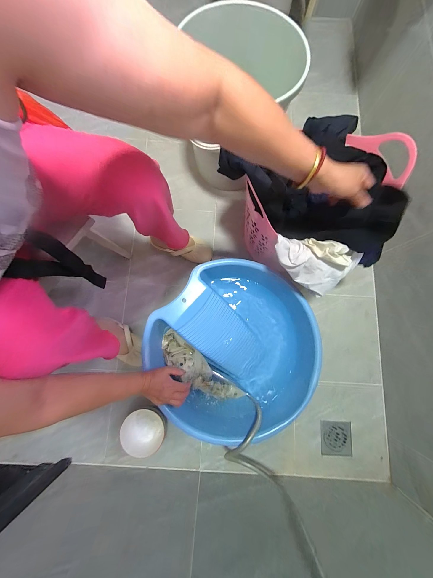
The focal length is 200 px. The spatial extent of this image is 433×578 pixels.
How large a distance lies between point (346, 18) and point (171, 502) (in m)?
2.085

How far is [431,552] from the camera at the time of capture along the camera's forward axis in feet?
1.476

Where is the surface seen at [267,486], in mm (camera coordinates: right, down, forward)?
(148, 575, 577)

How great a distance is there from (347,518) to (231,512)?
1.007 ft

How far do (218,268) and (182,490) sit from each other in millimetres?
624

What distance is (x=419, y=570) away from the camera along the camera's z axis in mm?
417

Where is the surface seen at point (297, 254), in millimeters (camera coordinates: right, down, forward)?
(184, -79, 451)

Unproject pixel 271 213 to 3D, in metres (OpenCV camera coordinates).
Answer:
(0.113, -0.155, 0.408)

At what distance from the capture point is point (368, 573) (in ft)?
1.316

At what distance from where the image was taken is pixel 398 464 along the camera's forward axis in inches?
24.46

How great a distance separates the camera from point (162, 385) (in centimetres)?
47.4

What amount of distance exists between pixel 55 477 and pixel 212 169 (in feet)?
3.714

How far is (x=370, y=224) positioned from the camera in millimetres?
407

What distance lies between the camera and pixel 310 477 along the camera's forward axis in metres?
0.624

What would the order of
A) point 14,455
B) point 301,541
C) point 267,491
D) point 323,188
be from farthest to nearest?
point 14,455, point 267,491, point 301,541, point 323,188

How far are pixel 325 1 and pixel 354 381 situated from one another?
182.5cm

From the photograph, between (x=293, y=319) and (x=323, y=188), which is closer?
(x=323, y=188)

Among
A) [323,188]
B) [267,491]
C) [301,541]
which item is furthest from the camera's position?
[267,491]

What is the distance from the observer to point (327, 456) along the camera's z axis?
0.650m

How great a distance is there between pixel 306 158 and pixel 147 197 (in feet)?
0.854

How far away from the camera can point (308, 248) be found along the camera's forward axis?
0.454 meters

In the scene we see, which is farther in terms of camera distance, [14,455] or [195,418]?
[14,455]

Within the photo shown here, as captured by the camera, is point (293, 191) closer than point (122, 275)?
Yes
